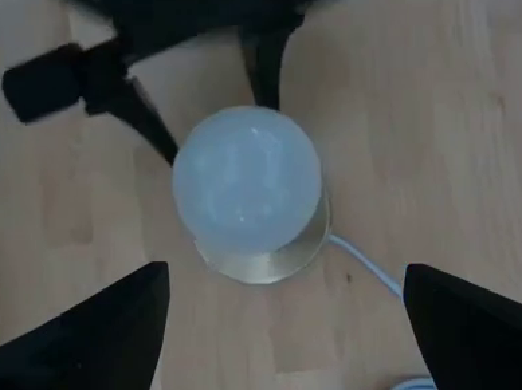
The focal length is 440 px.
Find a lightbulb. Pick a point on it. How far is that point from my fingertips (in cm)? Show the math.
Where the fingertips would meet: at (283, 279), depth ~ 10.9 cm
Lightbulb: at (247, 184), depth ~ 17.2 cm
Ahead = object depth - fingertip depth = 17.2 - 10.9 = 6.3 cm
Right of the fingertips ~ -0.8 cm
Down from the fingertips ~ -2.7 cm
Distance = sqrt(ahead**2 + right**2 + down**2) = sqrt(6.3**2 + (-0.8)**2 + (-2.7)**2) = 6.9 cm
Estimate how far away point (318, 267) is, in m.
0.302
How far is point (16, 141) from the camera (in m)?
0.362
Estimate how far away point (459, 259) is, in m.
0.282
